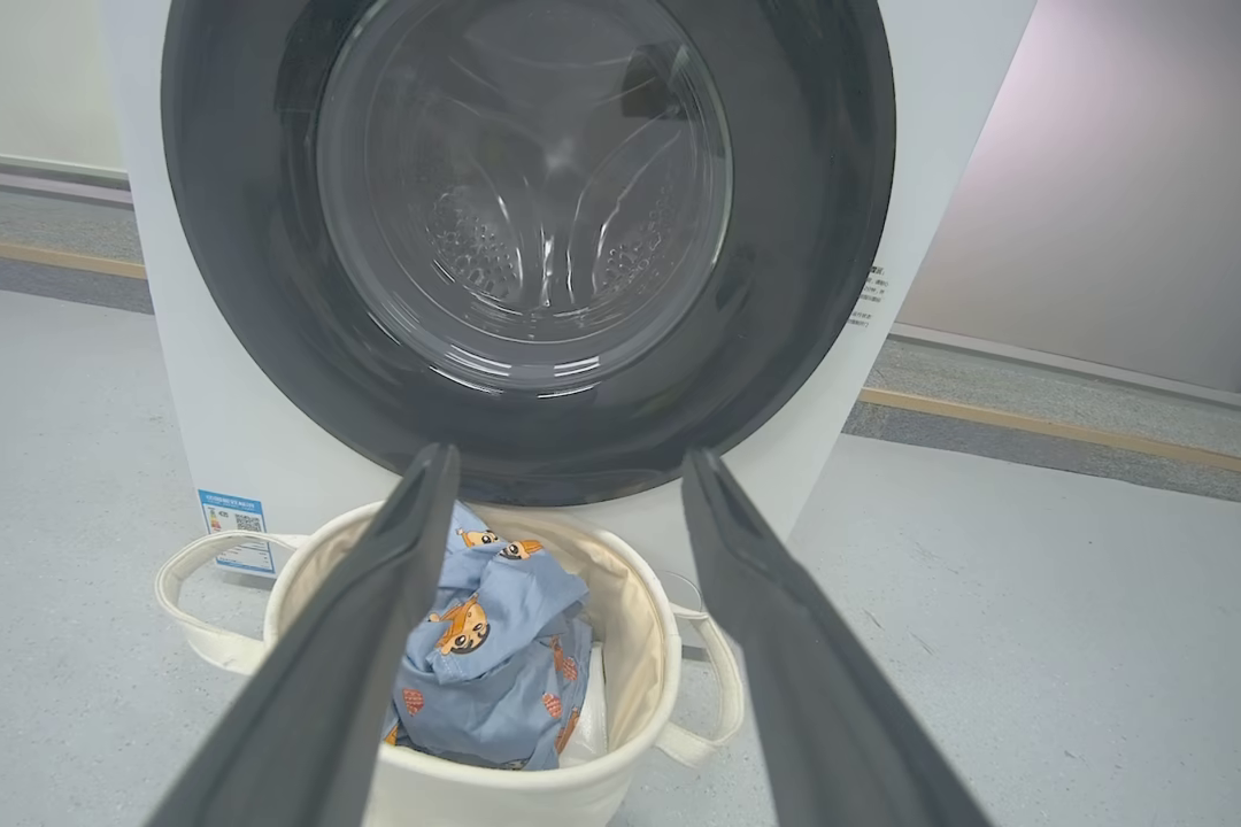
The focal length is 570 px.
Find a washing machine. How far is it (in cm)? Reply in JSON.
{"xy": [537, 225], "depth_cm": 45.9}
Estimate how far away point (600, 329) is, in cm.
48.8
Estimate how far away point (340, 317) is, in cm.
45.7
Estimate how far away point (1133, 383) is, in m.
1.50
